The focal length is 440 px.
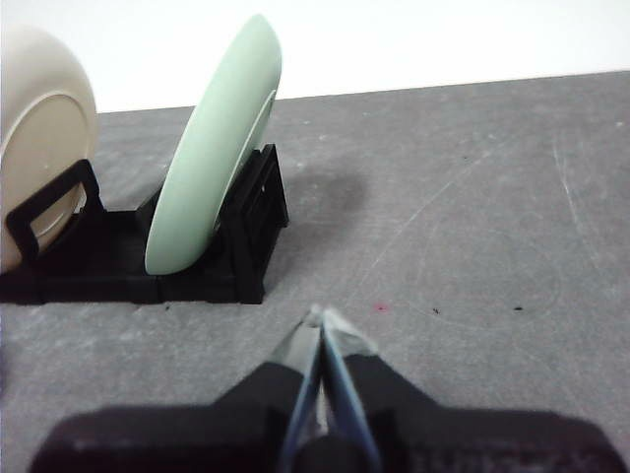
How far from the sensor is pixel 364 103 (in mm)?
691

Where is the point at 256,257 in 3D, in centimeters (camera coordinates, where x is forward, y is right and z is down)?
(32.6, -4.9, 1.7)

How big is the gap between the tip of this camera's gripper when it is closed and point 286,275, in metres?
0.221

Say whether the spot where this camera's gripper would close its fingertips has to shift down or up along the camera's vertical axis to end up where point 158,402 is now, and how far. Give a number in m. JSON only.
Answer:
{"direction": "down", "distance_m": 0.073}

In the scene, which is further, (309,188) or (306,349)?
(309,188)

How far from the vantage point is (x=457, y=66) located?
27.70 inches

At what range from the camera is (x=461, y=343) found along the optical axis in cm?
27.4

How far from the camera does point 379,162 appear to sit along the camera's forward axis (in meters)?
0.509

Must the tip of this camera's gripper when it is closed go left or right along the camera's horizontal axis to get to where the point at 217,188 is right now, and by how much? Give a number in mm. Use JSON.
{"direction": "left", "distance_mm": 62}

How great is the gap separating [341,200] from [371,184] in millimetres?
42

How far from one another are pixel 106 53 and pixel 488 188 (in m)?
0.672

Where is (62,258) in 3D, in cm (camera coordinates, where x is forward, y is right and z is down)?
(38.3, -22.3, 2.0)

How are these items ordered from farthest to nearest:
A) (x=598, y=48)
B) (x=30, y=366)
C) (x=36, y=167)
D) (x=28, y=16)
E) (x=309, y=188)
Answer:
(x=28, y=16) > (x=598, y=48) > (x=309, y=188) > (x=36, y=167) > (x=30, y=366)

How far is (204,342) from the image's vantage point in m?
0.301

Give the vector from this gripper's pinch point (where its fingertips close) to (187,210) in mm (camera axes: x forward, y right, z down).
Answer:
(117, -76, -40)

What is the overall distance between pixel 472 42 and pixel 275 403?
724 millimetres

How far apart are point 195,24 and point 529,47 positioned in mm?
520

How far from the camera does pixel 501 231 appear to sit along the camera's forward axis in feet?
1.206

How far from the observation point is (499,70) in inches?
27.55

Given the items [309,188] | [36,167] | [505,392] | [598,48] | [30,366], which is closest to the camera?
[505,392]

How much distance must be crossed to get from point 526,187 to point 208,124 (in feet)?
1.027

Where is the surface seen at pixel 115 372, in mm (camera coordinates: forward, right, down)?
(287, -133, 89)

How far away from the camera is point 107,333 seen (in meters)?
0.319

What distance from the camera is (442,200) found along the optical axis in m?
0.421

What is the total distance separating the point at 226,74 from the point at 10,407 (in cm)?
24.1

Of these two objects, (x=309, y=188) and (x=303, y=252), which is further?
(x=309, y=188)

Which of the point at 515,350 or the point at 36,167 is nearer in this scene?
the point at 515,350
